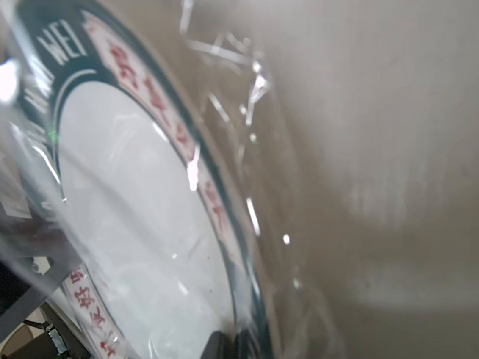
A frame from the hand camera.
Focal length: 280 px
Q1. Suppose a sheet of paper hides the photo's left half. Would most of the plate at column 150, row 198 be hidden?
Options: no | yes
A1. yes

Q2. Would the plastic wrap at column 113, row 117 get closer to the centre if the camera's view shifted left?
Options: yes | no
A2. yes

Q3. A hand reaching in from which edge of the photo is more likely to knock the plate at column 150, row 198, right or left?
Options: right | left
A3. left

